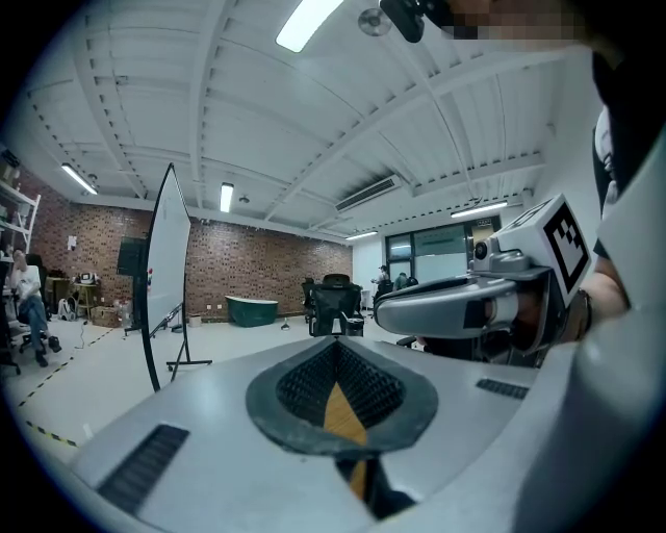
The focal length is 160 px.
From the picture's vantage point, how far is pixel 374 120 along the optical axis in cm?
135.2

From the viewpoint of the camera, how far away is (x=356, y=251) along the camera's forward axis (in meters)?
6.156

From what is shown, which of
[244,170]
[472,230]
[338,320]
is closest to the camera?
[338,320]

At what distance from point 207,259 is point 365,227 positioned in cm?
483.2

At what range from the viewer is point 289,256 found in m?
4.575

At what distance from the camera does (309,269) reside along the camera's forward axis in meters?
4.987

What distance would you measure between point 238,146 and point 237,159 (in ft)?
1.083

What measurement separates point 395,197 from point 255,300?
3916 millimetres

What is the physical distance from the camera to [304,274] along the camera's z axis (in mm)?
4841

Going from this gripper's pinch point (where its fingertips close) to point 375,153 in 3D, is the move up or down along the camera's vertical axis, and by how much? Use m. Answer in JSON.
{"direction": "up", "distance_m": 1.665}

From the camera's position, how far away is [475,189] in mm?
2419

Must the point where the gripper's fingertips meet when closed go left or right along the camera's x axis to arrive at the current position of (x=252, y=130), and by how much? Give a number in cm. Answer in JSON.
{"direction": "left", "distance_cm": 104.7}

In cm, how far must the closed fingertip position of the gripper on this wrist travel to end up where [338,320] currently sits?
162.7

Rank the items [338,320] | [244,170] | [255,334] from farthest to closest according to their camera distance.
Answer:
[255,334], [244,170], [338,320]

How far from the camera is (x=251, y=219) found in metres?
3.897

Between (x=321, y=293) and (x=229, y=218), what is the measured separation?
137.70 inches

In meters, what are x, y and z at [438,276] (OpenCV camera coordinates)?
(3.119, 0.398, 4.221)

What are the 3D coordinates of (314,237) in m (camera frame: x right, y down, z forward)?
(-0.668, -0.853, 5.218)

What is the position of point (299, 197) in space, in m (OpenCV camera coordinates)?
(-0.789, -1.469, 3.306)

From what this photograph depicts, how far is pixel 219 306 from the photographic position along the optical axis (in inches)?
125.90

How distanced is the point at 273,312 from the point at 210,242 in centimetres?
229.9

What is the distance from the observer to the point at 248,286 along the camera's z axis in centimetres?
370.5

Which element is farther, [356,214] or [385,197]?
[356,214]

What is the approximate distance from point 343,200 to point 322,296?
2259 millimetres

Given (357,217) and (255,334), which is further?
(357,217)

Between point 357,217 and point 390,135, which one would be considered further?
point 357,217

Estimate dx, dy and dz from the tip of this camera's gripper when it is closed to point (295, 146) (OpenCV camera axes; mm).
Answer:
(-562, -1690, 1761)
